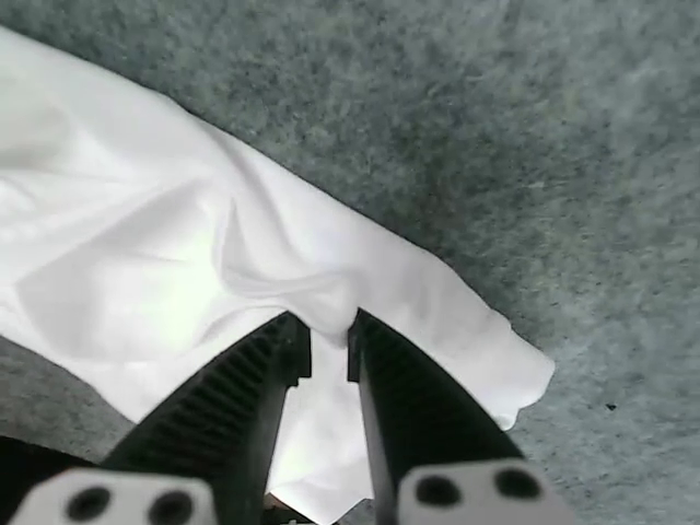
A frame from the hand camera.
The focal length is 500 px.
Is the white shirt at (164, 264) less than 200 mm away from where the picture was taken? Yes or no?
Yes.
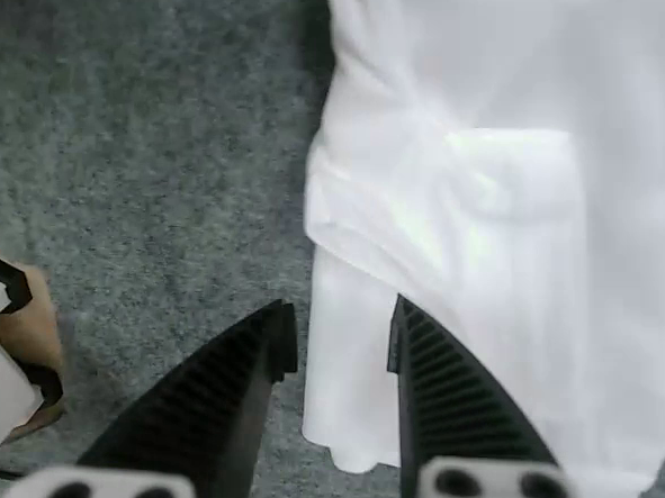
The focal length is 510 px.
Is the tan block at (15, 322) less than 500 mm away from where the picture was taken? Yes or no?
Yes.
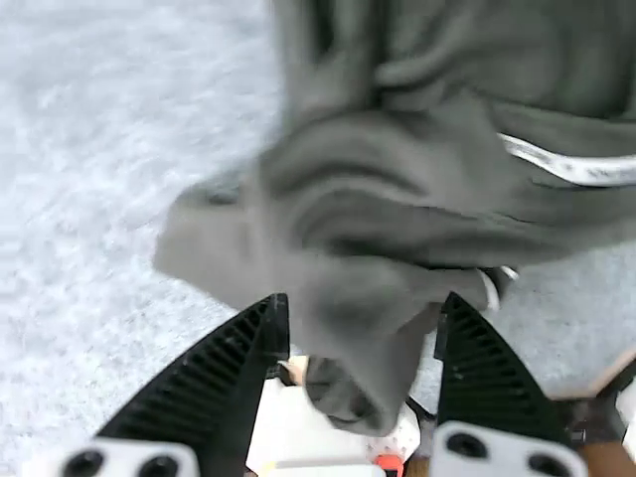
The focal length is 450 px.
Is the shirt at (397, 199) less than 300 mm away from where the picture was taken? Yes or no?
Yes.
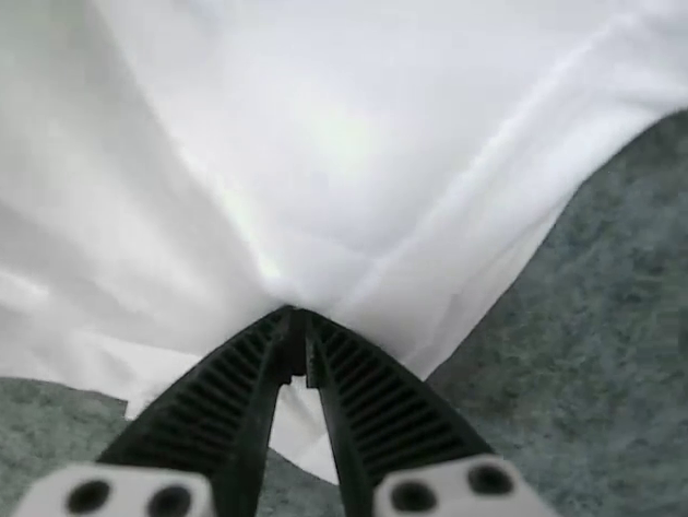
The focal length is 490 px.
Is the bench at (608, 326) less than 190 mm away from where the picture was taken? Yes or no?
Yes.
